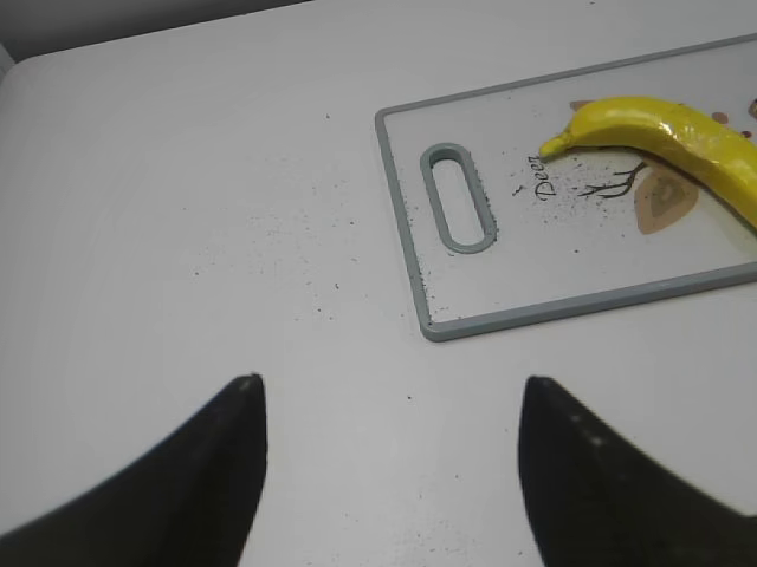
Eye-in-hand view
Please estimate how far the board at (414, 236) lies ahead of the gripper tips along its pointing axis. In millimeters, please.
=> 292 mm
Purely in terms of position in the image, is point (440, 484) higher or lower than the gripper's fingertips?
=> Lower
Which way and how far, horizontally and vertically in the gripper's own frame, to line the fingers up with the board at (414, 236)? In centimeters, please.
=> Right 1.9 cm / down 5.2 cm
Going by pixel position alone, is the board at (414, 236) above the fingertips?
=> Yes
